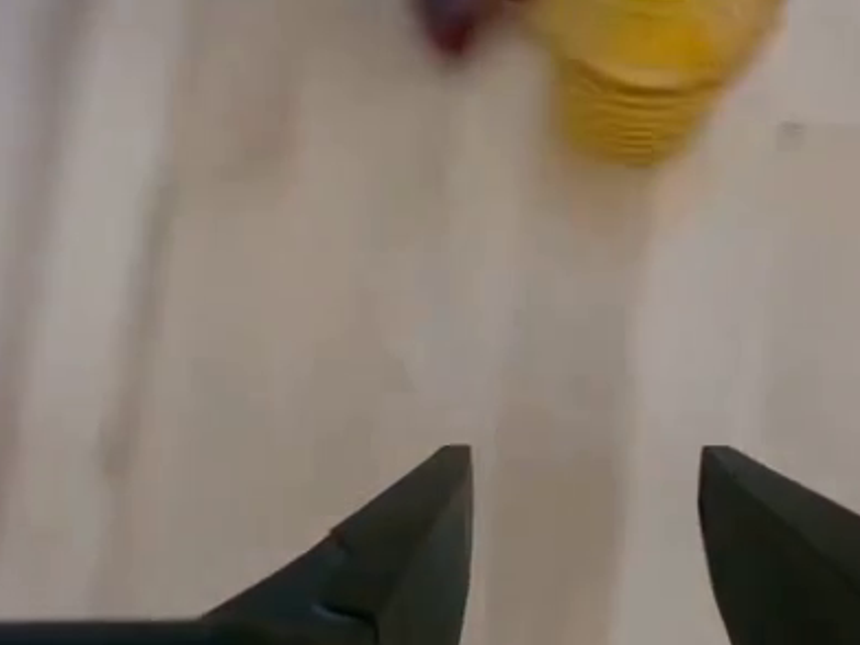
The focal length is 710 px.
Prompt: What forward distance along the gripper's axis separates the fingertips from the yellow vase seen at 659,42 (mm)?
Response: 113

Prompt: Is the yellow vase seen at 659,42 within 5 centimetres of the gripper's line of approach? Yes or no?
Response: No

